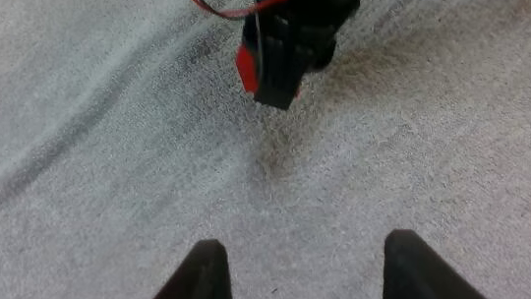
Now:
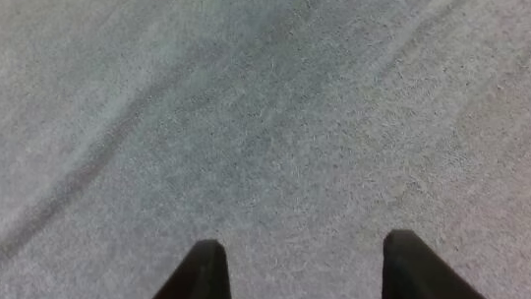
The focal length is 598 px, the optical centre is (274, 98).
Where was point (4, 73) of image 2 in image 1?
[13, 23]
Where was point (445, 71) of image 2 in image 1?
[440, 20]
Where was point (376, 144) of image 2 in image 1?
[370, 89]
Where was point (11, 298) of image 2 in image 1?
[18, 231]
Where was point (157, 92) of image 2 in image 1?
[160, 42]
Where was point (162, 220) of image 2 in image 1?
[163, 160]
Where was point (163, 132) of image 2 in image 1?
[165, 78]
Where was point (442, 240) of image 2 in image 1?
[430, 178]
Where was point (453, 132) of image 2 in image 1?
[446, 77]
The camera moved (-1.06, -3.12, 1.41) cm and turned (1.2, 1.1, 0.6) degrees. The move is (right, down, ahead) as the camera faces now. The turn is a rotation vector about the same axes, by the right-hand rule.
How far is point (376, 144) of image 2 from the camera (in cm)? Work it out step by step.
In image 1: (370, 89)
Lens distortion: small
Without the rotation = (370, 89) rotated by (-1.2, -1.1, -0.6) degrees = (358, 101)
Parallax in y = 101 - 144 = -43 px
Pixels from centre = 101 - 98 = 3 px
Depth = (focal length * move down - pixels from centre * move ahead) / parallax = (598 * (-3.12) - 3 * 1.41) / (-43) = (-1865.76 - 4.23) / (-43) = -1869.99 / (-43) = 43.5 cm
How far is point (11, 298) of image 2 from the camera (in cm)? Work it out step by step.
In image 1: (18, 231)
Lens distortion: small
Without the rotation = (18, 231) rotated by (-1.2, -1.1, -0.6) degrees = (4, 248)
Parallax in y = 248 - 298 = -50 px
Pixels from centre = 248 - 98 = 150 px
Depth = (focal length * move down - pixels from centre * move ahead) / parallax = (598 * (-3.12) - 150 * 1.41) / (-50) = (-1865.76 - 211.5) / (-50) = -2077.26 / (-50) = 41.5 cm
